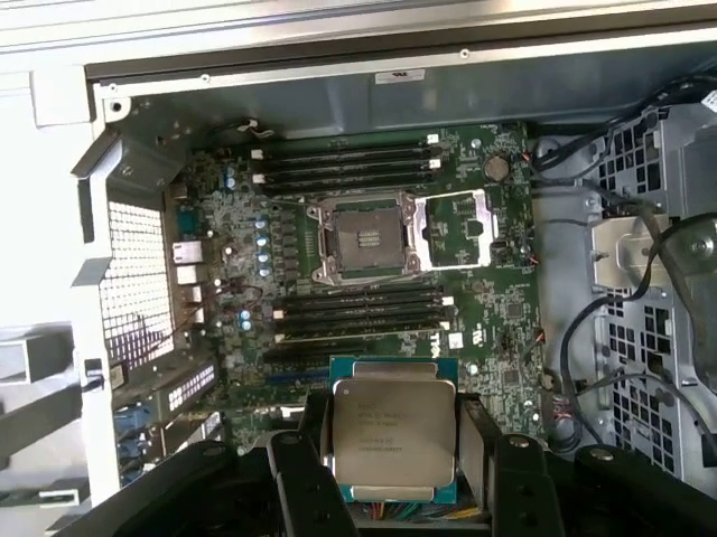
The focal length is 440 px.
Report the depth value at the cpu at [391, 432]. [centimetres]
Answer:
15.6 cm
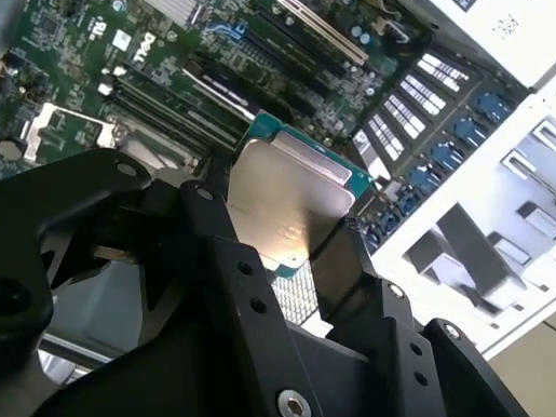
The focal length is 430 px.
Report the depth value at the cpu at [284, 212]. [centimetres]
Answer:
14.0 cm
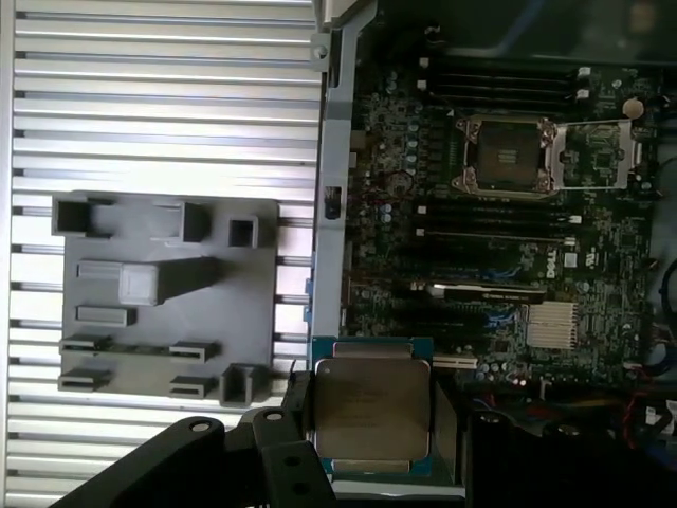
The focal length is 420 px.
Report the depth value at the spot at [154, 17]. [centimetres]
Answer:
42.0 cm
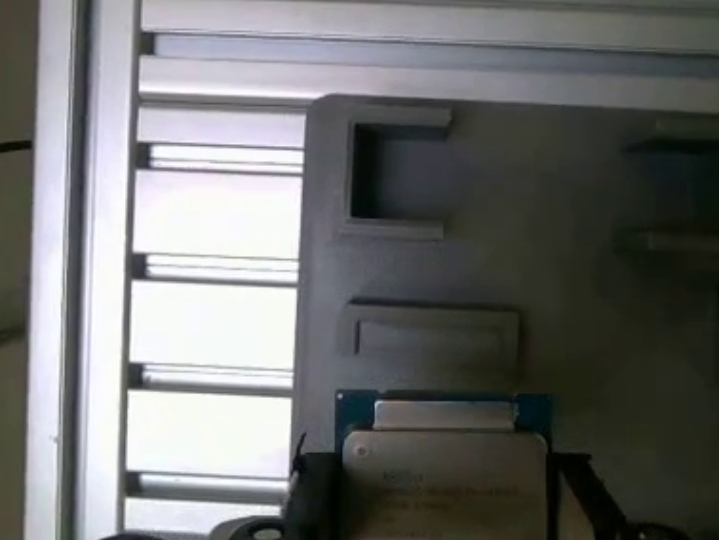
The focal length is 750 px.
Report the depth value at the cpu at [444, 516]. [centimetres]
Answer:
15.4 cm
